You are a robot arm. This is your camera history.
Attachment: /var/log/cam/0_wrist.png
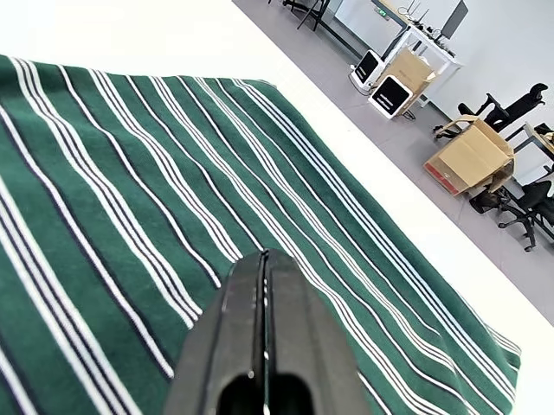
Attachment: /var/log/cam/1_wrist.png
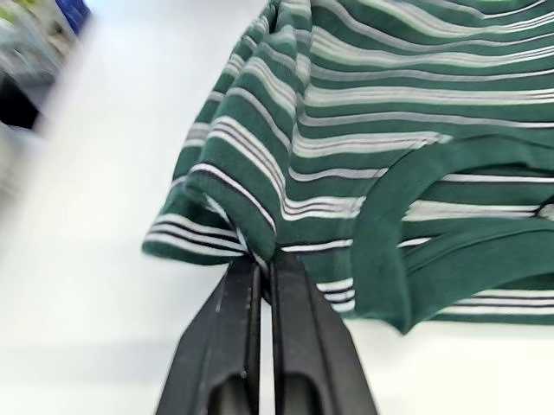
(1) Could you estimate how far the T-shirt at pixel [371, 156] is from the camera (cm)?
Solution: 16.6 cm.
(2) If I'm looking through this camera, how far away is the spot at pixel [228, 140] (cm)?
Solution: 9.0 cm.
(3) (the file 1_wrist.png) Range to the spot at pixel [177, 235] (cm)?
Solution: 9.2 cm.
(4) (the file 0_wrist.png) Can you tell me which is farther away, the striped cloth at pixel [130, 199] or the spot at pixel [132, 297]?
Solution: The striped cloth at pixel [130, 199].
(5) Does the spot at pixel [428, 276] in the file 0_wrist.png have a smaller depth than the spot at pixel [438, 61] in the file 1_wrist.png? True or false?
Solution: False.
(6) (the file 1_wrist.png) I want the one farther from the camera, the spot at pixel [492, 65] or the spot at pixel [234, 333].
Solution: The spot at pixel [492, 65].
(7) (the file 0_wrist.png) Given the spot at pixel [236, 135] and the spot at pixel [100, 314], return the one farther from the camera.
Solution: The spot at pixel [236, 135].
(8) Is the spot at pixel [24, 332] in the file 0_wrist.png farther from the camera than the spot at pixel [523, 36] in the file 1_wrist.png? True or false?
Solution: False.
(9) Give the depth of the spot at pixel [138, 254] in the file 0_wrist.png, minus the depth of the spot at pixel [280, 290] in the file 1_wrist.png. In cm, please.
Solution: 6.7 cm.
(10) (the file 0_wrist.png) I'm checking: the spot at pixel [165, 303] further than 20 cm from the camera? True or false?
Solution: False.
